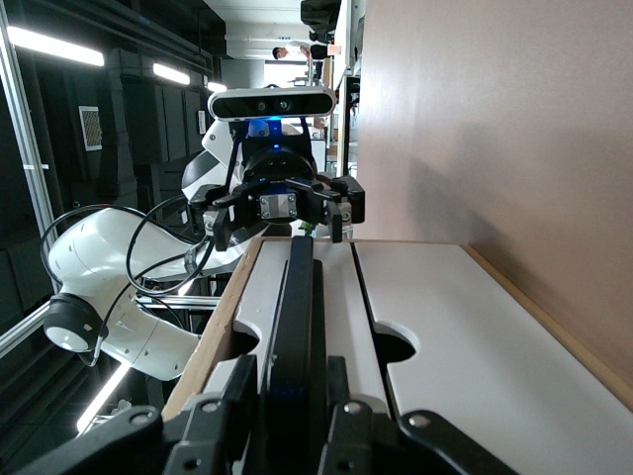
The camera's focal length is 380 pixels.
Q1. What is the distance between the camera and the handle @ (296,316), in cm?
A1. 17.3 centimeters

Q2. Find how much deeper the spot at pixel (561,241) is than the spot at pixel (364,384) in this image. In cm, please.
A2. 5.7 centimeters

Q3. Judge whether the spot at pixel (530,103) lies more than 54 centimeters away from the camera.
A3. Nope

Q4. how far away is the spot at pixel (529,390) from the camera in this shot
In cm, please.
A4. 16.2 centimeters

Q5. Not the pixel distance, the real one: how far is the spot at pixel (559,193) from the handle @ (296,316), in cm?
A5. 17.4 centimeters

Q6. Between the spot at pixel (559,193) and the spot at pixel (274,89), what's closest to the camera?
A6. The spot at pixel (559,193)

